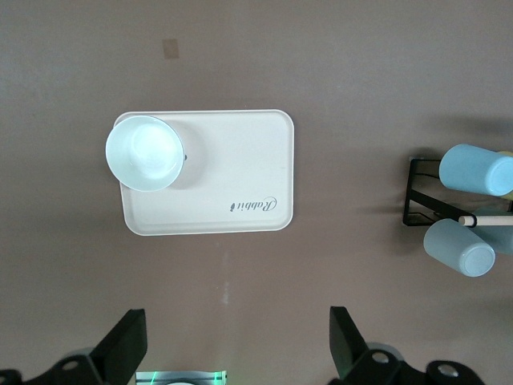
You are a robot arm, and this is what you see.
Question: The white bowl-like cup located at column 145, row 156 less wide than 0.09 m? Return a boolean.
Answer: false

